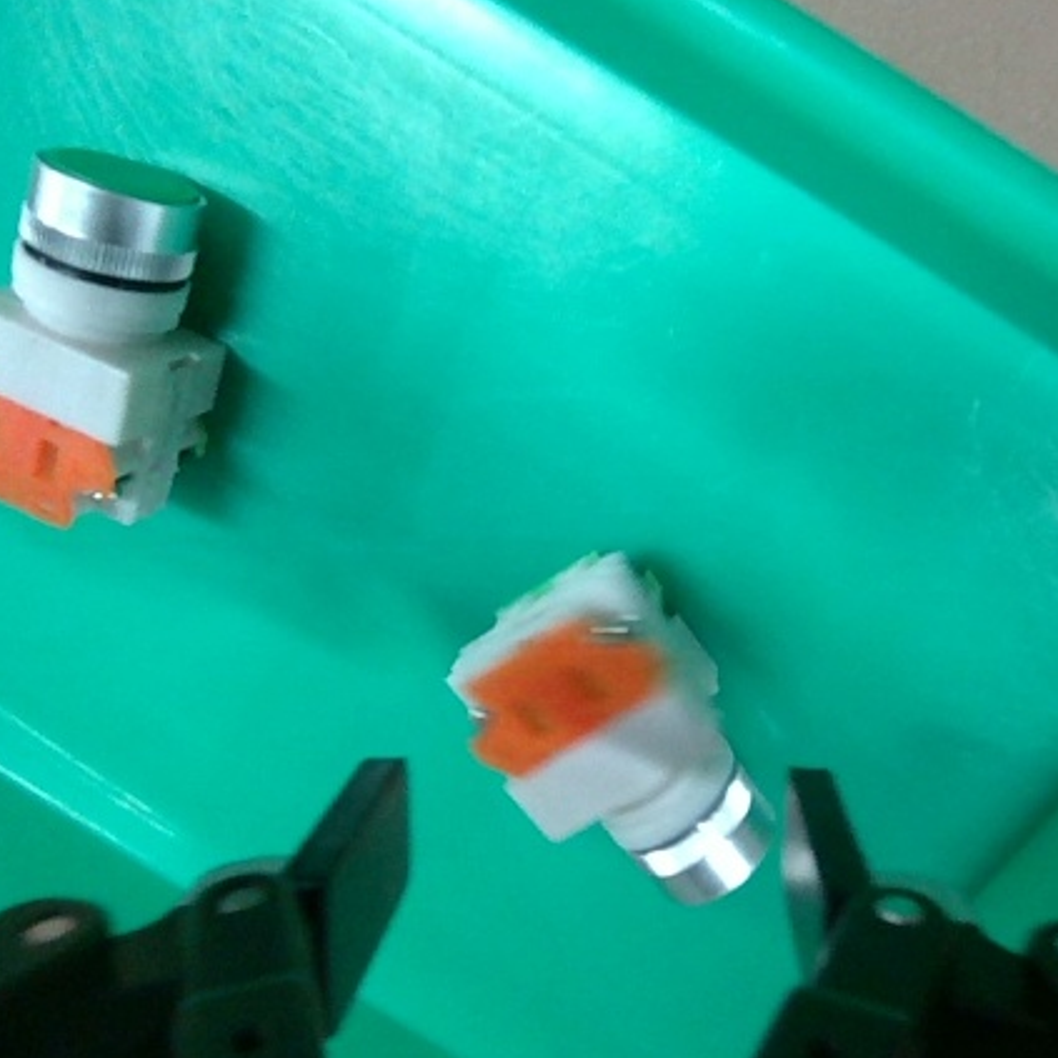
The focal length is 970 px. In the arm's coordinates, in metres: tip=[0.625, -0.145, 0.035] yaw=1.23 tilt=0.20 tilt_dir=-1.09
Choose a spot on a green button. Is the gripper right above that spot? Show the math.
Green button: at (599, 716)
Spot straight below the gripper: (603, 820)
Offset right in the image ≈ -0.001 m
Offset up in the image ≈ 0.020 m
Image right, in the arm's axes = (cos(yaw), sin(yaw)) = (cos(1.23), sin(1.23)) = (0.334, 0.942)
Image up, in the arm's axes = (-sin(yaw), cos(yaw)) = (-0.942, 0.334)
Move = offset right × image right + offset up × image up = -0.001 × (0.334, 0.942) + 0.020 × (-0.942, 0.334) = (-0.019, 0.006) m
New position = tip + move = (0.625, -0.145) + (-0.019, 0.006) = (0.606, -0.139) m
Length of the move = √((-0.019)² + 0.006²) = 0.01992 m
Lined up (within 0.02 m)? 0.01992 < 0.02, so yes
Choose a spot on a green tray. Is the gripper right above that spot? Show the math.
Green tray: at (1049, 498)
Spot straight below the gripper: (603, 820)
Offset right in the image ≈ 0.077 m
Offset up in the image ≈ 0.054 m
Image right, in the arm's axes = (cos(yaw), sin(yaw)) = (cos(1.23), sin(1.23)) = (0.334, 0.942)
Image up, in the arm's axes = (-sin(yaw), cos(yaw)) = (-0.942, 0.334)
Move = offset right × image right + offset up × image up = 0.077 × (0.334, 0.942) + 0.054 × (-0.942, 0.334) = (-0.025, 0.091) m
New position = tip + move = (0.625, -0.145) + (-0.025, 0.091) = (0.600, -0.054) m
Length of the move = √((-0.025)² + 0.091²) = 0.094 m
Lined up (within 0.02 m)? 0.094 ≥ 0.02, so no
